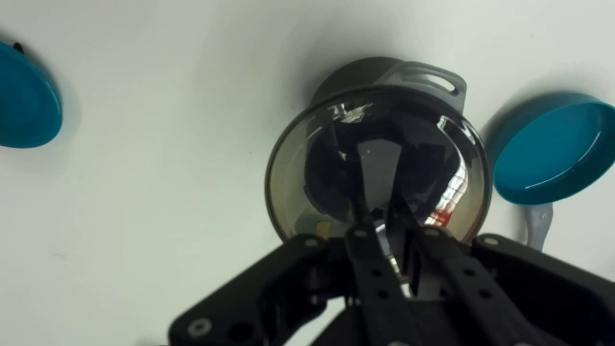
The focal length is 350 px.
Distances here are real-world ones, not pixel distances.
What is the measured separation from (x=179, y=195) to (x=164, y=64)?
0.441 ft

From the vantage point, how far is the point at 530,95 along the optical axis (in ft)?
1.02

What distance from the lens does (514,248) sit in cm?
11.7

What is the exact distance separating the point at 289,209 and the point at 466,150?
90 millimetres

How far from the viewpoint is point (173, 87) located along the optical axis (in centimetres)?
28.8

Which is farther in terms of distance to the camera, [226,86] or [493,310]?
[226,86]

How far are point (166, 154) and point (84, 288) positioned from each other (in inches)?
9.57

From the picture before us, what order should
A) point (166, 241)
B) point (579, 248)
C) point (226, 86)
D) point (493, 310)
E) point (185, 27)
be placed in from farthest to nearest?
1. point (579, 248)
2. point (166, 241)
3. point (226, 86)
4. point (185, 27)
5. point (493, 310)

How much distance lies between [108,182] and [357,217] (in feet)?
0.96

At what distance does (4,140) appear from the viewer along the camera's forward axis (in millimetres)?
302

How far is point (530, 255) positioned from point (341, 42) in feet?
0.69

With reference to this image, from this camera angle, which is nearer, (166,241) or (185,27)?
(185,27)

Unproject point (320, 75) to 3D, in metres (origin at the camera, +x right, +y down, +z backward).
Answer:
(0.009, -0.081, -0.289)

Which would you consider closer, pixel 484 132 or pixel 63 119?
pixel 63 119

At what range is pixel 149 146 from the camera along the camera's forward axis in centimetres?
32.0

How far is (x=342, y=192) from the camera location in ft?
0.57

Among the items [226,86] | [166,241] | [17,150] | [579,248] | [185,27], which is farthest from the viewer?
[579,248]

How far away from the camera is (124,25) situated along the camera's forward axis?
25.8 cm

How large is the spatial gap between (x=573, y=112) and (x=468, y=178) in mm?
226

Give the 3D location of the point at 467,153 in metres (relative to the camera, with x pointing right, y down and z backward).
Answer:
(0.073, -0.010, -0.162)

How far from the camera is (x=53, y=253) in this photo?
398 mm

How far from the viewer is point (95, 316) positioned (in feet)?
1.55

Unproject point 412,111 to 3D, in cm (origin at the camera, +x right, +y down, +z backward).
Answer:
(4.5, -2.8, -15.6)
